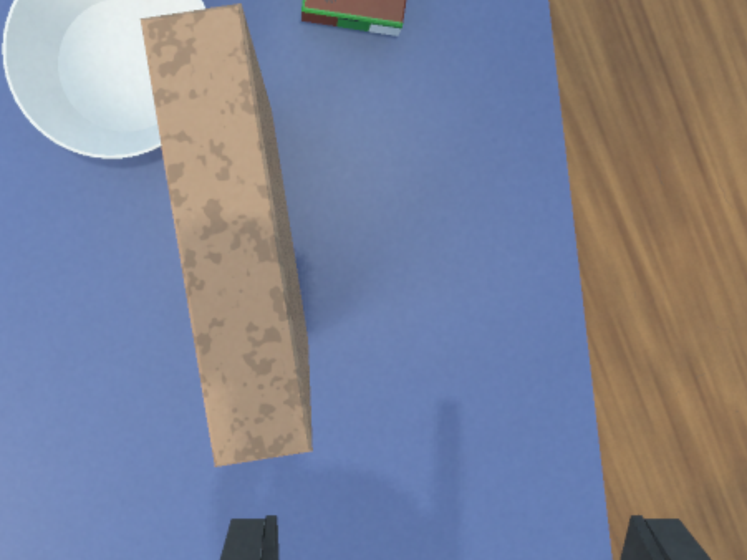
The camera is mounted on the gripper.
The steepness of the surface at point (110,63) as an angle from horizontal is 0 degrees.
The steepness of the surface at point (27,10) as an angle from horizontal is 64 degrees.
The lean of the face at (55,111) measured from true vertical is 28 degrees.
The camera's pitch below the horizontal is 83 degrees.
